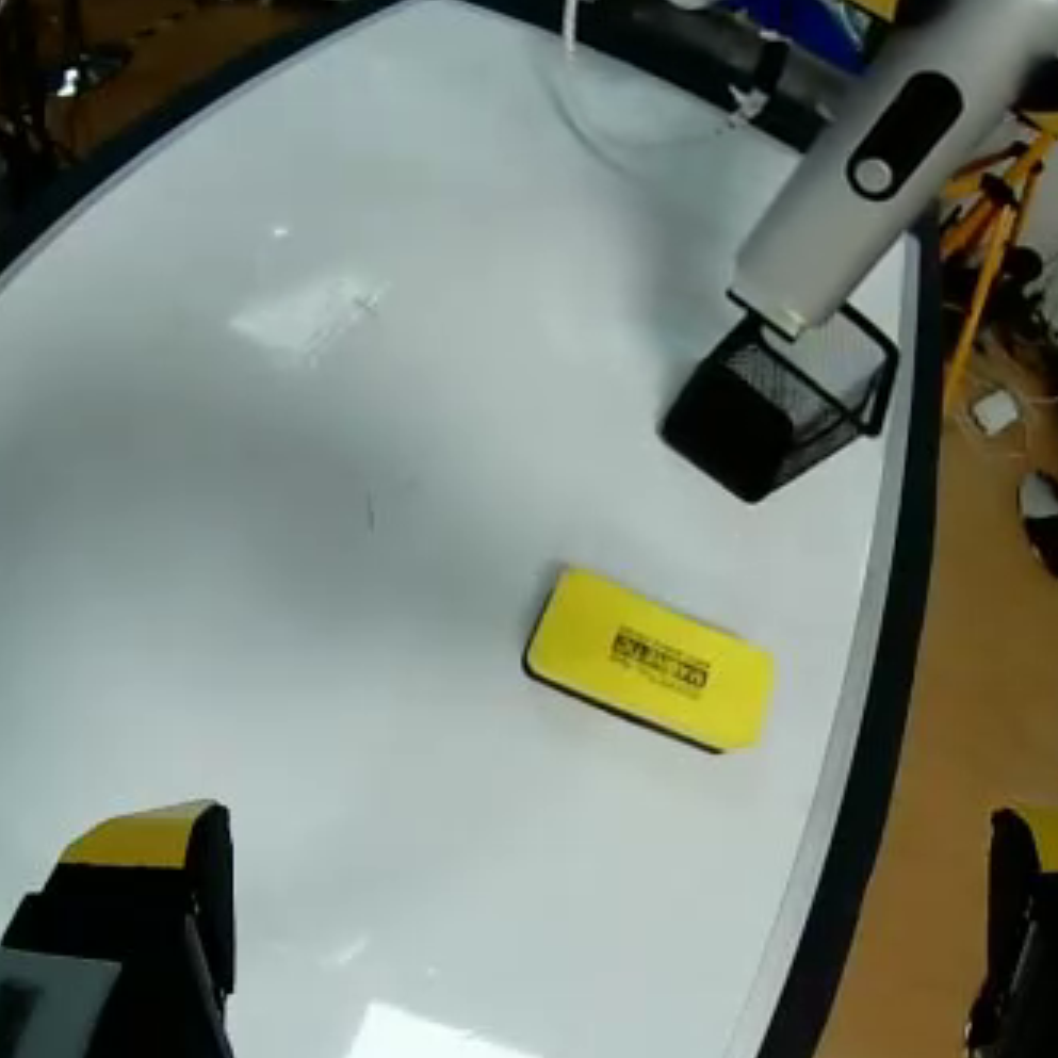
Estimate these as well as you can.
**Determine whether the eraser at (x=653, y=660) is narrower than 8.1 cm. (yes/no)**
yes

